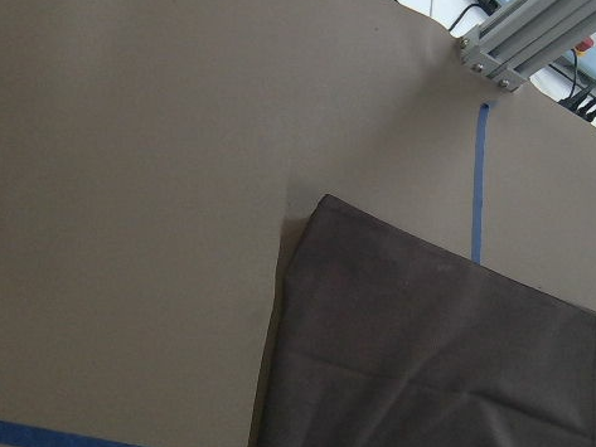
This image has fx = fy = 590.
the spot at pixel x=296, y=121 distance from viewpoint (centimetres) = 42
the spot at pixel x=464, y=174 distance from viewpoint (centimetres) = 49
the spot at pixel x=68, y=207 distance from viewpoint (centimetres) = 33
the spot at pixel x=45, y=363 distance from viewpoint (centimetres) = 30
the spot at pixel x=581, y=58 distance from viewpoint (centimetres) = 78
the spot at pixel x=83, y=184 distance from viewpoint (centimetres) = 34
